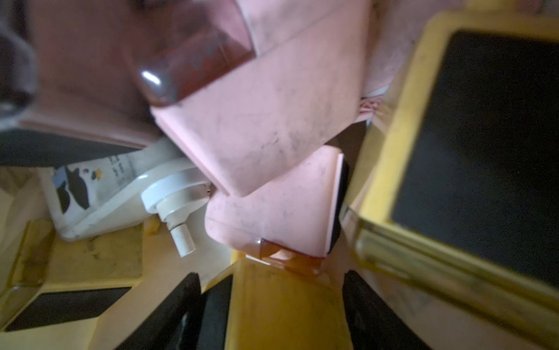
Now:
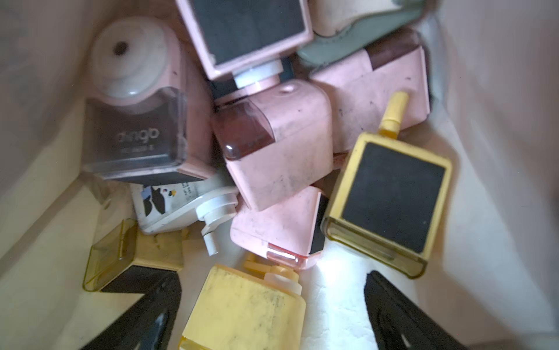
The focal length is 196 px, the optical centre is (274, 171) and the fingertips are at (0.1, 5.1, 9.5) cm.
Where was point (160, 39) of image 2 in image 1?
out of view
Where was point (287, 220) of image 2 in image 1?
[290, 202]
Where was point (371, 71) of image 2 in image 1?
out of view
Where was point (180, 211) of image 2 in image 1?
[114, 201]
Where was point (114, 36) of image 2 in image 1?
out of view
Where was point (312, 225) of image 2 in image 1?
[330, 208]
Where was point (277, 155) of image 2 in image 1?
[263, 90]
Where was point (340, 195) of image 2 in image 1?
[384, 168]
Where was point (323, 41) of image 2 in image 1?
out of view
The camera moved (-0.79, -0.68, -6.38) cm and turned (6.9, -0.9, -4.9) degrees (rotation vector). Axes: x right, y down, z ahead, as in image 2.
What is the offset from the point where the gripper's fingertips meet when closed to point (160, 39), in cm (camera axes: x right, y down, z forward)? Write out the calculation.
Match in image 1: out of view, so can't triangulate
Depth by eye ~ 11.5 cm
Right of the camera ~ -6.7 cm
Down from the camera ~ -7.2 cm
From the fingertips = (right, down, depth) - fingertips = (-6.7, -7.2, 11.5) - (0.1, 5.1, 9.5) = (-6.8, -12.3, 2.0) cm
Between the fingers? no
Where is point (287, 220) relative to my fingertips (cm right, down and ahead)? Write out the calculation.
Match in image 1: (290, 202)
Lens distortion: small, but non-square pixels can throw off triangulation
Depth by eye ~ 16.3 cm
Right of the camera ~ 1.1 cm
Down from the camera ~ 3.7 cm
From the fingertips = (right, down, depth) - fingertips = (1.1, 3.7, 16.3) - (0.1, 5.1, 9.5) = (1.0, -1.4, 6.8) cm
Between the fingers? no
